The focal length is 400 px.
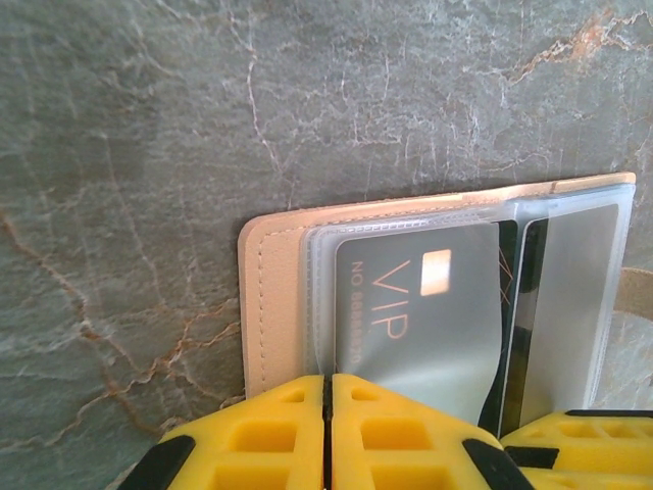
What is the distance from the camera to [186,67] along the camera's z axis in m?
0.064

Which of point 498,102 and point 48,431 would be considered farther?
point 498,102

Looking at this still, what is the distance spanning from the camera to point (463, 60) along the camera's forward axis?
0.310 feet

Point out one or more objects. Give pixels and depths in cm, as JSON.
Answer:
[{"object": "dark credit card", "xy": [419, 305], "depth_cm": 10.0}]

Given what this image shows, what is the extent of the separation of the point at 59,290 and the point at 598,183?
0.162 meters

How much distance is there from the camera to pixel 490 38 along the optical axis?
97mm

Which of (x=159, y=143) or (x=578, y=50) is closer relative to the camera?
(x=159, y=143)

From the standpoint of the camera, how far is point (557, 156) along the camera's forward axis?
4.98 inches

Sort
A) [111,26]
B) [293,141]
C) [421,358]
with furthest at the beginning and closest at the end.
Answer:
[421,358] → [293,141] → [111,26]

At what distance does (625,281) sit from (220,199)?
0.163m

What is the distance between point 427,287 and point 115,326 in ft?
0.228

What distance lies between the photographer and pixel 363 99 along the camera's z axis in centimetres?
8.3

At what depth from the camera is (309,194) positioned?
0.083 m

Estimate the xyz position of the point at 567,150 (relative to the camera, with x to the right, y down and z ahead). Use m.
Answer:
(0.080, -0.031, 0.129)

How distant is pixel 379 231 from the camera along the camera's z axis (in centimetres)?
8.9

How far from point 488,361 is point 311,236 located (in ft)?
0.243

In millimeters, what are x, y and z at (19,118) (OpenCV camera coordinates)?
(-42, -18, 55)

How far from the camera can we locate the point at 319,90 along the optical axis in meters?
0.078
